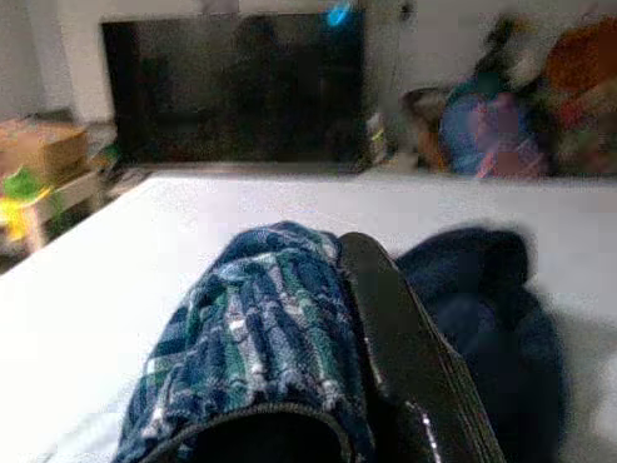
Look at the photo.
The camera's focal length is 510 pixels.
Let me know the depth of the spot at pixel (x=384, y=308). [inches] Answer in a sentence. The camera is separated from the spot at pixel (x=384, y=308) by 2.8 inches.
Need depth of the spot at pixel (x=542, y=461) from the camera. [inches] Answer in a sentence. From where the picture was taken, the spot at pixel (x=542, y=461) is about 9.6 inches away.
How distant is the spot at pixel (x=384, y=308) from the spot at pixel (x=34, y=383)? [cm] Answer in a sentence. The segment joining the spot at pixel (x=34, y=383) and the spot at pixel (x=384, y=308) has a length of 34.3 centimetres.
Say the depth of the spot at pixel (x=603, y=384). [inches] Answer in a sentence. Relative to the camera, the spot at pixel (x=603, y=384) sits at a depth of 13.0 inches.
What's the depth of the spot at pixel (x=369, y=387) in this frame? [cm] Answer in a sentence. The estimated depth of the spot at pixel (x=369, y=387) from the camera is 6.2 centimetres.
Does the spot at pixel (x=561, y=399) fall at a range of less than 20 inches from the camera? Yes
